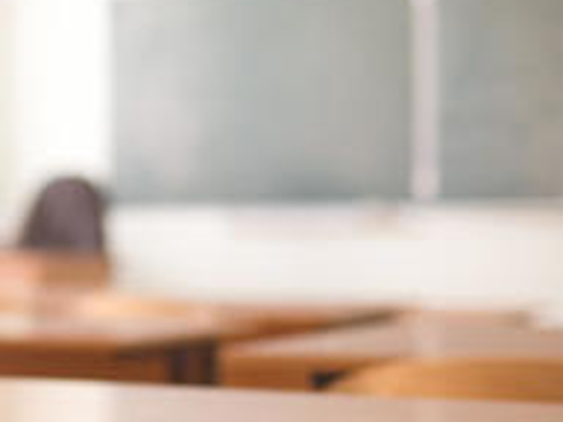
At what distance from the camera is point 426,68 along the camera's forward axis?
647 cm

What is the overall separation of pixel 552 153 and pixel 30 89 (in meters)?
2.55

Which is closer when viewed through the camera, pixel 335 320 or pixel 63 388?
pixel 63 388

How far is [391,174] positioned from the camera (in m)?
6.56

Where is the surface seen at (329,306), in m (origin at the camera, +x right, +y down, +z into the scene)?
(0.12, 0.24, 3.95)

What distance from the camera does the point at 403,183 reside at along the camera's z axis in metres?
6.54

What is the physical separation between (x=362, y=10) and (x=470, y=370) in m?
4.89

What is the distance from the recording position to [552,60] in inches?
244

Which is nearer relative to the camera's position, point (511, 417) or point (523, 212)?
point (511, 417)

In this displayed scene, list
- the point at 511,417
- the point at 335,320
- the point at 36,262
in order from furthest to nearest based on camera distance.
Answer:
the point at 36,262
the point at 335,320
the point at 511,417

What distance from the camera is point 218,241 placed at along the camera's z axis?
6.95m

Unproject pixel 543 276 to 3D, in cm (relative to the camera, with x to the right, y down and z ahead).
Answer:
(102, 26, 639)

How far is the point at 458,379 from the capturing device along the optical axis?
1.78 meters

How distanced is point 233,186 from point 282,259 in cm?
40

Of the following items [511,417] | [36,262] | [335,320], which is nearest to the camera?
[511,417]

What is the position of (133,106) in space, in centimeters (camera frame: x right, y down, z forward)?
(-67, -48, 708)

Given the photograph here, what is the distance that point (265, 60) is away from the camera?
6793mm

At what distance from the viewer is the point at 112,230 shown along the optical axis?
721 centimetres

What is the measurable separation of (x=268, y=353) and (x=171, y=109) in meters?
4.84

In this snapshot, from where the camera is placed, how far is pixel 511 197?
20.7 feet

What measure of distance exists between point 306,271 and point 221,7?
48.0 inches

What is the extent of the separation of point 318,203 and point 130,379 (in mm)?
3620
